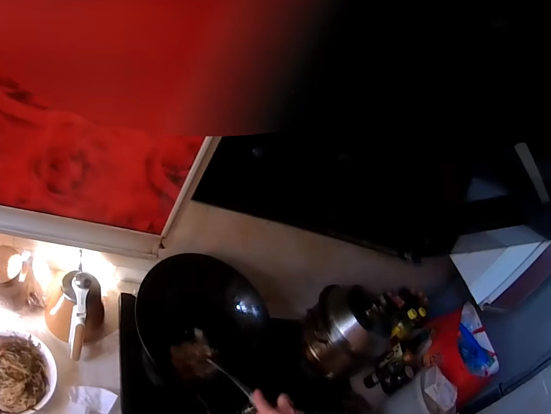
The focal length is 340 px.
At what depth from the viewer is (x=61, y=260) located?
745 millimetres

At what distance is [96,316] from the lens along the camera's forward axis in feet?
2.027

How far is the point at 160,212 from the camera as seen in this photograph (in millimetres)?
283

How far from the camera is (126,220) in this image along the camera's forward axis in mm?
277

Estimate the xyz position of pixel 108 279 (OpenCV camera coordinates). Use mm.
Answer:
(-418, 179, 763)

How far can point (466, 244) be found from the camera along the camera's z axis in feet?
2.649

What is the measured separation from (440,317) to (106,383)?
989mm

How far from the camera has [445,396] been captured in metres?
0.747

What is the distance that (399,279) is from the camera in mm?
1151

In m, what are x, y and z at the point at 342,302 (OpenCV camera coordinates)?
(0.167, 0.220, 0.779)

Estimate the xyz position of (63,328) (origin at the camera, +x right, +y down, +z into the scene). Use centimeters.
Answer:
(-45.0, 25.9, 58.7)

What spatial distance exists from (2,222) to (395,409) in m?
1.000

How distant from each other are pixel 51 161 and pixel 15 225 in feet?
0.319

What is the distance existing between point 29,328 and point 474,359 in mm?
1254

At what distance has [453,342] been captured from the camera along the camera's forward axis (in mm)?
898

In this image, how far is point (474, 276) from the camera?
75.6cm
